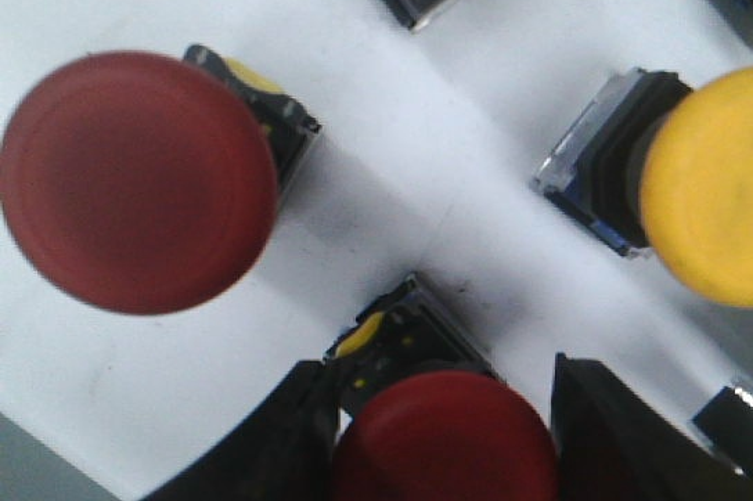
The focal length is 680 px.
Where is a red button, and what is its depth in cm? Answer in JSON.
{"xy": [140, 176], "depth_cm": 9.7}
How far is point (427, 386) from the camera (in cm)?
11.0
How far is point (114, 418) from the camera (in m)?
0.180
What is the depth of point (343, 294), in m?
0.179
